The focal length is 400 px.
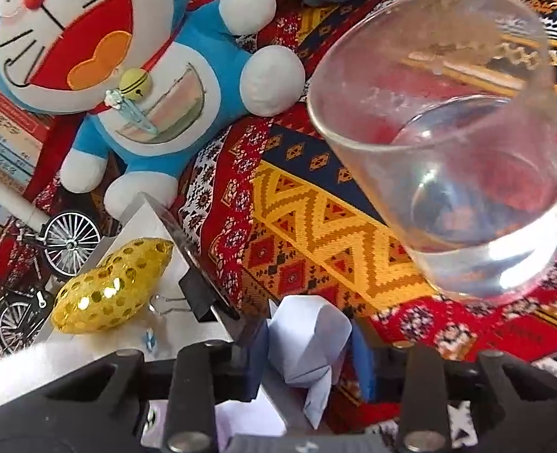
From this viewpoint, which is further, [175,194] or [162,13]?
[175,194]

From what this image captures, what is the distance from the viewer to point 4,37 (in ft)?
0.673

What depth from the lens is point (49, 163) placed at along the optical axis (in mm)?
349

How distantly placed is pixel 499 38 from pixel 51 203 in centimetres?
39.1

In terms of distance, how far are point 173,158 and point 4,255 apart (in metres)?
0.221

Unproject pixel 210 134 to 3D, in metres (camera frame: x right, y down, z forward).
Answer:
(-0.056, -0.074, 0.320)

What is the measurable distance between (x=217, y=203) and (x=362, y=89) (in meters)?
0.187

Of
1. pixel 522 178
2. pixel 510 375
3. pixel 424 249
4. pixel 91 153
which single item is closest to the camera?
pixel 510 375

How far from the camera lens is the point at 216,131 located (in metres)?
0.322

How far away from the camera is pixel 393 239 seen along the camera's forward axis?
0.630 ft

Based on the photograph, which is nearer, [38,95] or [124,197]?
[38,95]

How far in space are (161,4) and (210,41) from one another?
2.12 inches

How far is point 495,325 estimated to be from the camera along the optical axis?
0.462ft

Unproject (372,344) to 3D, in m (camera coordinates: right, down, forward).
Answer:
(0.024, 0.030, 0.100)

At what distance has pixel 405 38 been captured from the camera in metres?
0.119

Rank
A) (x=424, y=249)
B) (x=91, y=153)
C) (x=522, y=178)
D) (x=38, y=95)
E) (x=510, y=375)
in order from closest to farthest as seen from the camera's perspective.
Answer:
(x=510, y=375), (x=522, y=178), (x=424, y=249), (x=38, y=95), (x=91, y=153)

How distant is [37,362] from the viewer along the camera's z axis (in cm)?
13.2

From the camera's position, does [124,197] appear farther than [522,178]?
Yes

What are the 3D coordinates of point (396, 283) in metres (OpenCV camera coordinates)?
(0.053, 0.026, 0.177)

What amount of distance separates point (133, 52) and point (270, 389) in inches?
9.04

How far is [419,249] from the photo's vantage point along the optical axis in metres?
0.130

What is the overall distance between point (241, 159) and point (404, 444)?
0.857 feet

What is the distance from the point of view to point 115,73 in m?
0.251
